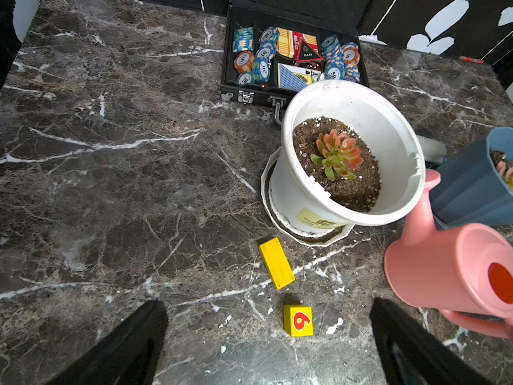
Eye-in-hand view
In a straight line, how far is the wide round white plastic pot near 342,100 from the fingertips?
A) 0.16 metres B) 0.26 metres
B
lateral offset of the blue-grey pot near 473,197 from the gripper fingers?
A) 0.30 metres to the left B) 0.30 metres to the right
B
How far does the hand need to go straight ahead to be even with the blue-grey pot near 473,197?
A) 0.97 metres B) 0.21 metres C) 0.10 metres D) 0.46 metres
B
what's the forward distance to the spiky orange-green succulent near 342,159 from the fingertips along the gripper's pointing direction
A) 0.29 metres B) 0.07 metres C) 0.11 metres D) 0.18 metres
D
Should you shift left or right to be lined up with the spiky orange-green succulent near 342,159?
A) left B) right
B
